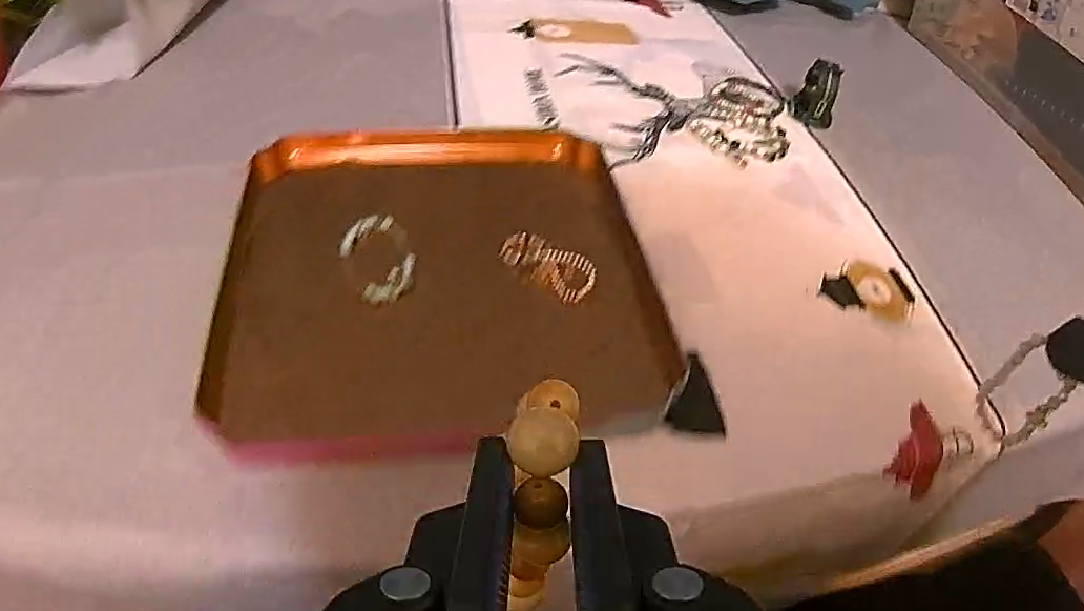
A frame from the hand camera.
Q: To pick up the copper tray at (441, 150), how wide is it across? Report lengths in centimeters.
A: 26 cm, roughly.
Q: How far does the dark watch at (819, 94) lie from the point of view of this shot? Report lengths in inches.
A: It's 21 in away.
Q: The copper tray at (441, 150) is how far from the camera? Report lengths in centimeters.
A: Its depth is about 47 cm.
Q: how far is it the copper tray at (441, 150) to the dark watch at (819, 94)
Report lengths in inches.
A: About 13 in.
